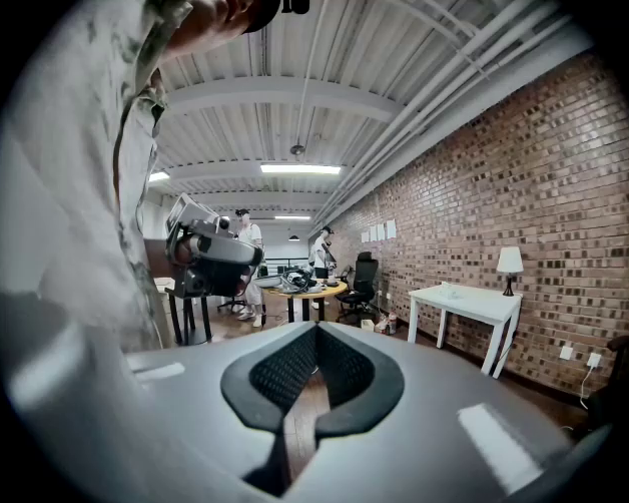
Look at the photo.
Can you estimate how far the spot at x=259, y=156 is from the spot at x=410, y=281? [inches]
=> I get 127.9 inches.
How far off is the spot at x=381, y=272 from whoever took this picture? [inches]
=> I'd say 99.9 inches.
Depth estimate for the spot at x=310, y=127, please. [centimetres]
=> Maybe 181.9 centimetres.
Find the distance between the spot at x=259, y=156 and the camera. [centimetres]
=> 246.5 centimetres from the camera.
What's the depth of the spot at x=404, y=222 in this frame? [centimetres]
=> Looks like 194.5 centimetres.
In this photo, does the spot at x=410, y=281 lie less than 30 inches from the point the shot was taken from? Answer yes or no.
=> No
